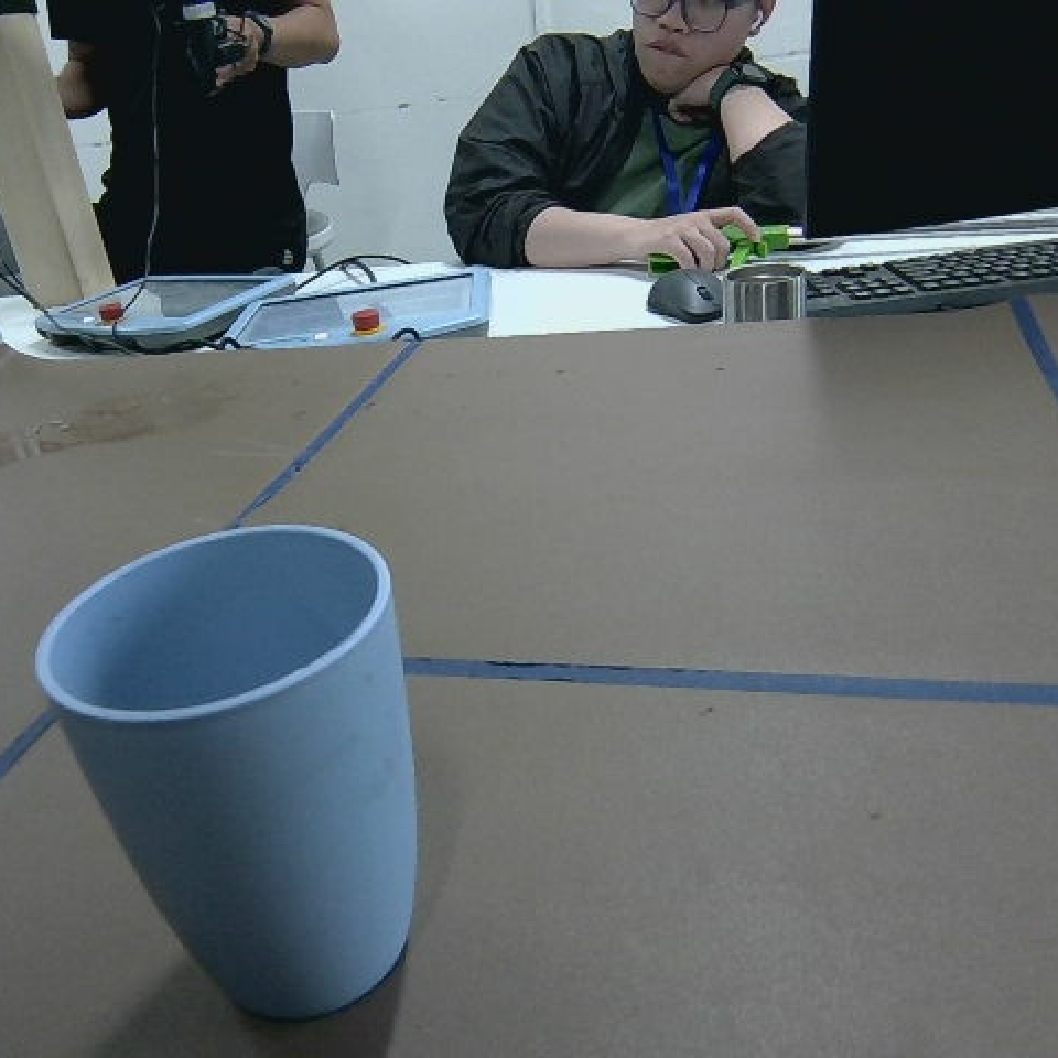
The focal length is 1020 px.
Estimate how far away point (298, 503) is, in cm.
53.3
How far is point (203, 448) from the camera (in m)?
0.626
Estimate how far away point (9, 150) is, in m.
1.445
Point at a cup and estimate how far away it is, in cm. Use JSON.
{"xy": [212, 715], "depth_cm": 19.3}
